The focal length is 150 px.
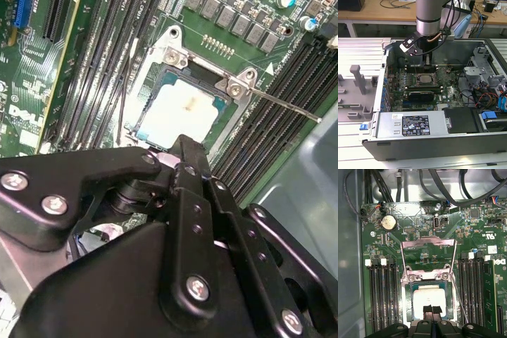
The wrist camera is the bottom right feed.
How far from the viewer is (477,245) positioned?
0.707ft

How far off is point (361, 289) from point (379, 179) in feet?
0.53

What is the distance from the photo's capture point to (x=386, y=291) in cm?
20.9

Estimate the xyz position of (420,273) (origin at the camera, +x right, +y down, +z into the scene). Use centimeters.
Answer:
(-0.2, 2.8, 20.8)

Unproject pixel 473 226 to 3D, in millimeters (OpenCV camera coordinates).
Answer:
(74, -40, 217)

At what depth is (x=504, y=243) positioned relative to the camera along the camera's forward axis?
21.6 cm

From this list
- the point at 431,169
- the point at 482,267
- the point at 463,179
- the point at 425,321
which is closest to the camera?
the point at 425,321

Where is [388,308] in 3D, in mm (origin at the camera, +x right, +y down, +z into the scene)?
(-47, 76, 209)

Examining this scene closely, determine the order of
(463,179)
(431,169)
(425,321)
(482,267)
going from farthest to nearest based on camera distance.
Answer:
(463,179) > (482,267) > (431,169) > (425,321)

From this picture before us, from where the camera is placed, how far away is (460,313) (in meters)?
0.21

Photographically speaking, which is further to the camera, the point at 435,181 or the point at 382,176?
the point at 382,176

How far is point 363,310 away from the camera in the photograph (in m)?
0.21

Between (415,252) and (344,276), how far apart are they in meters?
0.09

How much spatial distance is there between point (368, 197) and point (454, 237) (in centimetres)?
14.3

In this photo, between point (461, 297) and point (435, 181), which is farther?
point (461, 297)

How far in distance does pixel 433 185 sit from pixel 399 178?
54 millimetres

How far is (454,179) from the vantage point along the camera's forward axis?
23.3cm

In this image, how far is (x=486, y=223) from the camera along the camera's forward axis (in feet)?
0.71

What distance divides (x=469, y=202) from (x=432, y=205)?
0.05 m

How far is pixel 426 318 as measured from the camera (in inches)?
5.18

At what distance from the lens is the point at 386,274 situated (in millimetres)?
210
